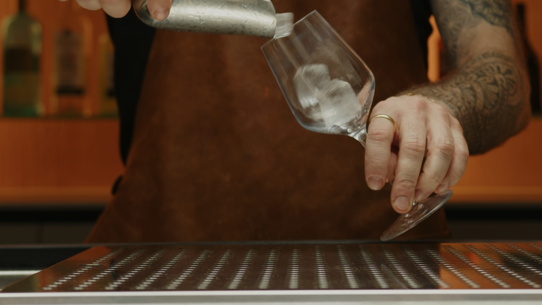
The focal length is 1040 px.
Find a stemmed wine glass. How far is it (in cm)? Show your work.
Position in the image: (333, 93)
Edges: (290, 29), (420, 221)
Size in pixels = √((420 − 290)² + (221 − 29)²) = 232 px
Actual size ≈ 22.9 cm
Depth = focal length × actual size ÷ size in pixels = 1040 × 22.9 ÷ 232 = 102.7 cm
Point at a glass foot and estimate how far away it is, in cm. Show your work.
Position in the image: (415, 215)
Edges: (380, 239), (451, 191)
Size in pixels = √((451 − 380)² + (239 − 191)²) = 86 px
Actual size ≈ 8.7 cm
Depth = focal length × actual size ÷ size in pixels = 1040 × 8.7 ÷ 86 = 105.2 cm
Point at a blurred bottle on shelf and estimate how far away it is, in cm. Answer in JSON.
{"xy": [21, 60], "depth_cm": 199.0}
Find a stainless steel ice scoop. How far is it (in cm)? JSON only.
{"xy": [202, 6], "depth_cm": 98.6}
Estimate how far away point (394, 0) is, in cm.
137.6
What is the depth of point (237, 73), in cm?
134.0
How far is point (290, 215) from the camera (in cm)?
132.1
